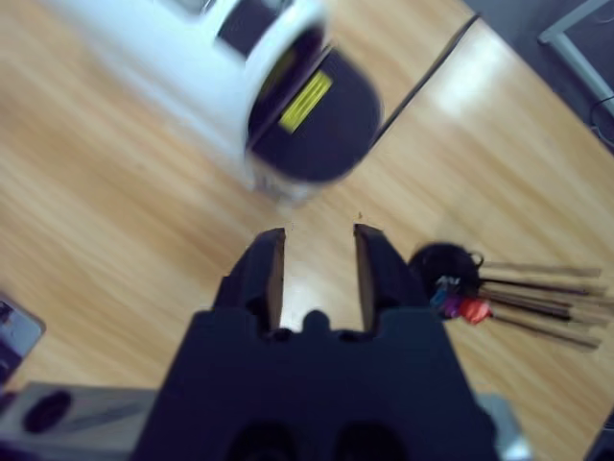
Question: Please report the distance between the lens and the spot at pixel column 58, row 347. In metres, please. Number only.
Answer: 0.319

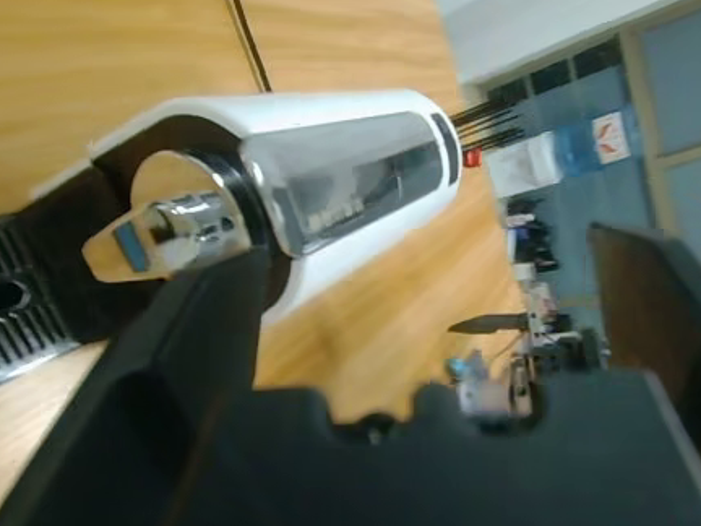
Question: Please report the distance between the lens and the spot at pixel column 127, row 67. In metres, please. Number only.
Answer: 0.405

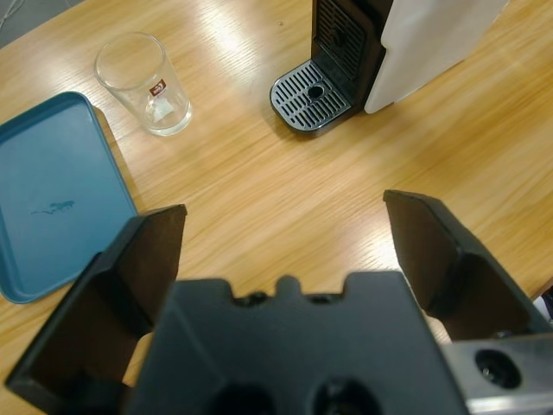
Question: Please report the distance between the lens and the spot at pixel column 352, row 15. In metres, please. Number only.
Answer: 0.218

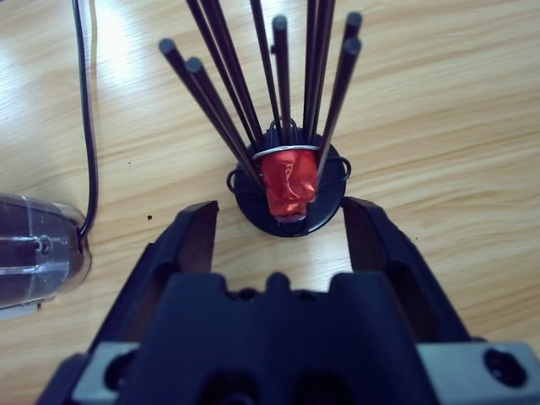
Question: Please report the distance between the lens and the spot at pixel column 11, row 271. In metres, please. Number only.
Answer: 0.179

